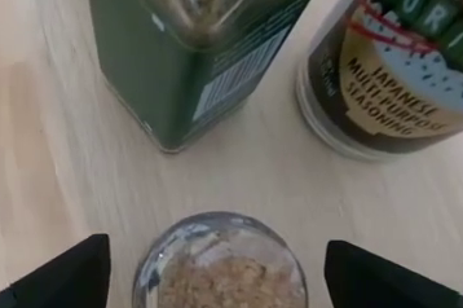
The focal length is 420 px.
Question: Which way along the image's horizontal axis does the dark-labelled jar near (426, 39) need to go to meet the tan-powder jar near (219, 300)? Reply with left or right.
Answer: left

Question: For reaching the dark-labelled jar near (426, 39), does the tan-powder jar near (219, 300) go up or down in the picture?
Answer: up

